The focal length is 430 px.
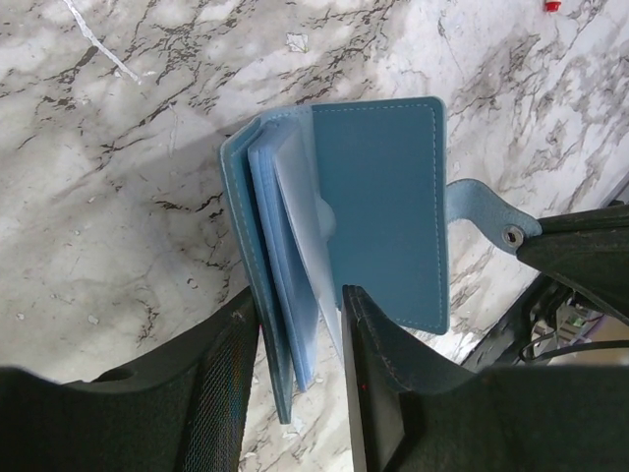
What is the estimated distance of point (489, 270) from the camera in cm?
33.9

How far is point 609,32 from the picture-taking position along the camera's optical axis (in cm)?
36.3

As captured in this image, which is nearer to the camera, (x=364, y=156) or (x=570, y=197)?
(x=364, y=156)

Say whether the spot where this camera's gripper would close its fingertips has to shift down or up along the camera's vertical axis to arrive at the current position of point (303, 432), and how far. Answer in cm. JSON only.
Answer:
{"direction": "down", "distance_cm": 9.7}

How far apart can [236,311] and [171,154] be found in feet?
0.27

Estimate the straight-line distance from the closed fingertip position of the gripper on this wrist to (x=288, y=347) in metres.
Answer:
0.02

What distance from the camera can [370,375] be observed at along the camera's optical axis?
7.6 cm

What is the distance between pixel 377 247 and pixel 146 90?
0.11m

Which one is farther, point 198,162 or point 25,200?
point 198,162

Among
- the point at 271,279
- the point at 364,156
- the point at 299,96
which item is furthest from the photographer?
the point at 299,96

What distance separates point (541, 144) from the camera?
1.108ft

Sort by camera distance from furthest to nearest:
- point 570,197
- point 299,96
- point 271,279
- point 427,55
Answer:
point 570,197
point 427,55
point 299,96
point 271,279

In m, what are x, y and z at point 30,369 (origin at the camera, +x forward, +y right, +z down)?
(0.156, -0.104, 0.049)

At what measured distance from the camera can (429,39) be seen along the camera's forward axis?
0.24 metres

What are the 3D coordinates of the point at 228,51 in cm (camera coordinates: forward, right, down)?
(17.1, -3.4, -7.4)

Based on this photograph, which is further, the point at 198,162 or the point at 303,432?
the point at 303,432

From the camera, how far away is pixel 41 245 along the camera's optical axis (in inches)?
5.85

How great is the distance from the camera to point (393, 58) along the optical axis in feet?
0.73

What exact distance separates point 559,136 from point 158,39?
1.084ft

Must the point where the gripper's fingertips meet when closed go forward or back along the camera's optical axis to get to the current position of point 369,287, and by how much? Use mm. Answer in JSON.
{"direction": "forward", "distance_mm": 36}

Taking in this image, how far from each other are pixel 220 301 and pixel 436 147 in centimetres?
11.6

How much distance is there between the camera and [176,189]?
172 millimetres

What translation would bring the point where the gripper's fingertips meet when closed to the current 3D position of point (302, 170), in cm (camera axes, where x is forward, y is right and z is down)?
(0.2, 0.1, -4.3)

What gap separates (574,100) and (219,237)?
0.33m

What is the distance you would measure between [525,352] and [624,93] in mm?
272

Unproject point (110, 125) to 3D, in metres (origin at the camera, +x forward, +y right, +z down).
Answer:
(0.152, -0.073, -0.039)

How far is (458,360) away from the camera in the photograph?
1.128ft
